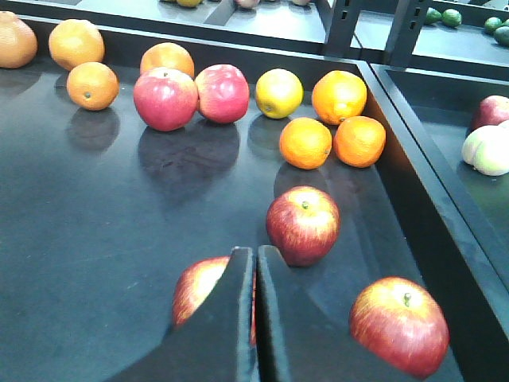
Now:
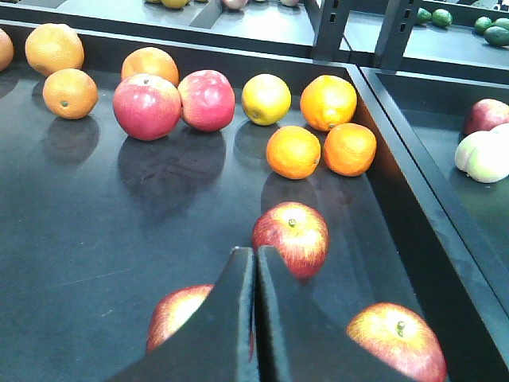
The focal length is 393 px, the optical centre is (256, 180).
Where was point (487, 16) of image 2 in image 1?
[497, 16]
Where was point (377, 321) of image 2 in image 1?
[385, 292]
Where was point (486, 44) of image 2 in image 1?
[495, 43]
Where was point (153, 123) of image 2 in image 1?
[172, 114]
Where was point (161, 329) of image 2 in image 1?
[187, 293]
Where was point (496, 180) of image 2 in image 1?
[502, 173]
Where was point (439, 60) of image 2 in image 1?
[448, 57]
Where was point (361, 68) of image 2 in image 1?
[371, 65]
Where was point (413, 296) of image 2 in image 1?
[419, 277]
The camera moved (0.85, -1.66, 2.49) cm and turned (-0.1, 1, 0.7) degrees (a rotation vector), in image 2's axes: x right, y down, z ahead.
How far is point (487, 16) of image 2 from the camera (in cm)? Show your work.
Match in image 1: (497, 16)
Lens distortion: small
Without the rotation = (497, 16) rotated by (0.1, -1, -0.7) degrees = (486, 14)
Shift in y = 14 - 16 = -2 px, too small to triangulate
Depth ≈ 153.9 cm
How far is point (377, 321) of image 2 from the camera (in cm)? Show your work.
Match in image 1: (385, 292)
Lens distortion: small
Without the rotation = (385, 292) rotated by (0.1, -1, -0.7) degrees = (379, 289)
Shift in y = 289 - 321 = -32 px
Pixels from centre = 289 - 180 = 109 px
Depth = (focal length * move down - pixels from centre * move ahead) / shift = (393 * (-1.66) - 109 * 2.49) / (-32) = (-652.38 - 271.41) / (-32) = -923.79 / (-32) = 28.9 cm
